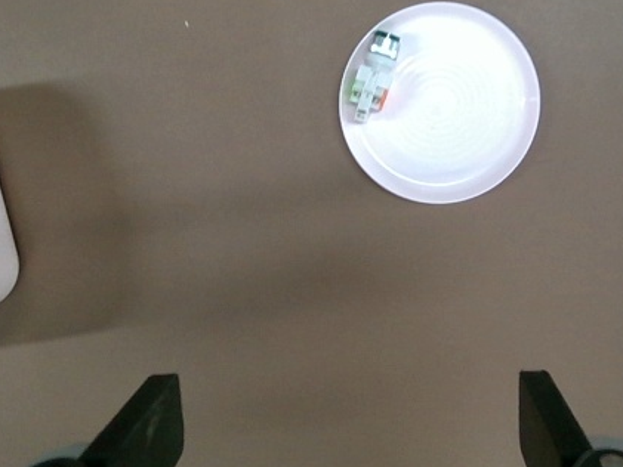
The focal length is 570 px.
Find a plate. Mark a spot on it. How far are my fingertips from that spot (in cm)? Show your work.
Where the fingertips would meet: pixel (350, 383), depth ≈ 16.4 cm
Plate: pixel (455, 124), depth ≈ 54.3 cm
Forward = object depth − fingertip depth = 54.3 − 16.4 = 37.9 cm
Right of the fingertips ≈ 7.4 cm
Down from the fingertips ≈ -10.7 cm
Distance = √(forward² + right² + down²) = √(37.9² + 7.4² + (-10.7)²) = 40.1 cm
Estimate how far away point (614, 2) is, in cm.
52.6
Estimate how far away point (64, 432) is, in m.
0.605
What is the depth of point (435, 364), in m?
0.579
